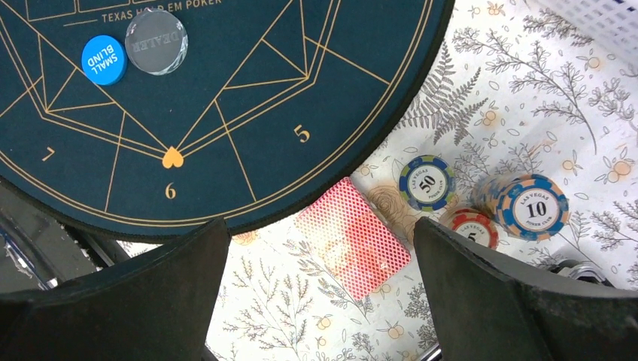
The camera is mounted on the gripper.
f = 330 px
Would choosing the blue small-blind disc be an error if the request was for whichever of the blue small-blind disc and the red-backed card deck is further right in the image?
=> yes
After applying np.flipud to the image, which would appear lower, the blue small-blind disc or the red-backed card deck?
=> the blue small-blind disc
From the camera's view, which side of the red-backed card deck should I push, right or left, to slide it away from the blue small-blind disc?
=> left
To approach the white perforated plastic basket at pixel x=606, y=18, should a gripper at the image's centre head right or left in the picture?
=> right
